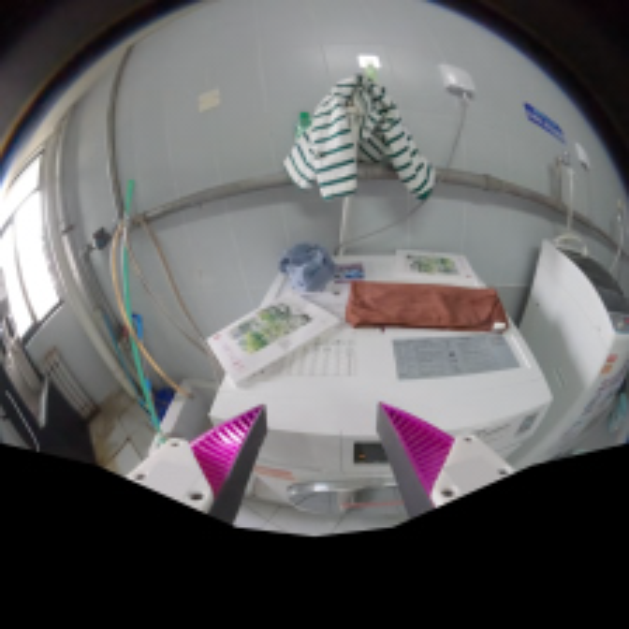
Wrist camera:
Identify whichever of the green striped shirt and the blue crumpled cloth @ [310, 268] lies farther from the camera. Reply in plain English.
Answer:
The blue crumpled cloth lies farther out.
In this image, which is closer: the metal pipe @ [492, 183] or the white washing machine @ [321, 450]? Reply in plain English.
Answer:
The white washing machine is nearer.
